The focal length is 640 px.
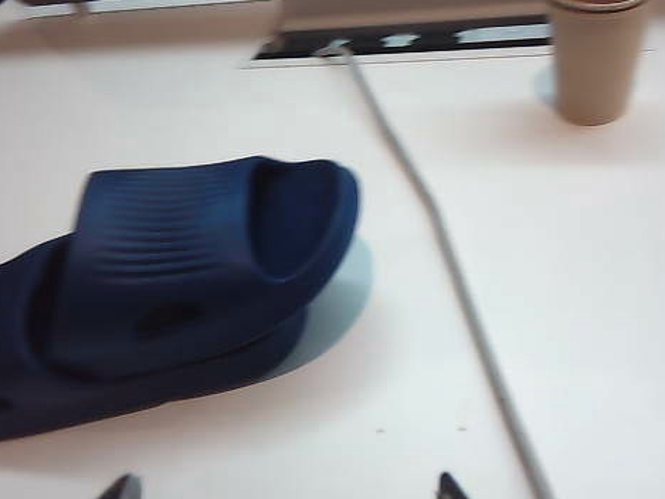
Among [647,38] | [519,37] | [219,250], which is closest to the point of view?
[219,250]

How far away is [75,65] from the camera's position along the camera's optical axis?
772mm

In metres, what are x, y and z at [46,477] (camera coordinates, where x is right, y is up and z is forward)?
(-0.157, -0.125, 0.363)

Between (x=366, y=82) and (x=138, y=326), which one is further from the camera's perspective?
(x=366, y=82)

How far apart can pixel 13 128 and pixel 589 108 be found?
0.567 m

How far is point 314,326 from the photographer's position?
399 millimetres

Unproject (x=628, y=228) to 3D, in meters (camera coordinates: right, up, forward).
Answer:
(0.184, 0.013, 0.397)

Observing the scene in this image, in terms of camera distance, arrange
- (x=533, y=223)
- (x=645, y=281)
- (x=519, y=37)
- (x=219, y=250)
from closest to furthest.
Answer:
(x=219, y=250) < (x=645, y=281) < (x=533, y=223) < (x=519, y=37)

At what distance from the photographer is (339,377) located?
368 millimetres

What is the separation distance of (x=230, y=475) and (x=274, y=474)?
0.024m

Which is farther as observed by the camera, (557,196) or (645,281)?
(557,196)

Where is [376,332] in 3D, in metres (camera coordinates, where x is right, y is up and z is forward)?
(0.026, -0.050, 0.385)

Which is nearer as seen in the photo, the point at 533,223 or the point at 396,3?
the point at 533,223

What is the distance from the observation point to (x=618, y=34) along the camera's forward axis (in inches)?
16.38

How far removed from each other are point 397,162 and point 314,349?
18.1cm

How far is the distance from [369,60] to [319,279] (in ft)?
1.169

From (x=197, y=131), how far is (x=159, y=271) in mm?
302

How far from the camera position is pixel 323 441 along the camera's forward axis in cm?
34.1

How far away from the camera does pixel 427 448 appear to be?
0.325 meters

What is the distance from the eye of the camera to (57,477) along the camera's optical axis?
362 mm

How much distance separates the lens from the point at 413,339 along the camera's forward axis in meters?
0.375

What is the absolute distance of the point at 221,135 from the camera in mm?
586

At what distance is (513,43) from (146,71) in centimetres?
39.4
